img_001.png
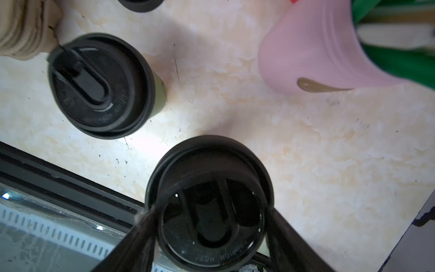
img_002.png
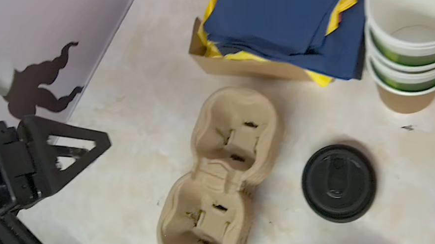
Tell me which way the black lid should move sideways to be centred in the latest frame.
left

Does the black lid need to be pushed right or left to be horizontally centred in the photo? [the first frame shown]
right

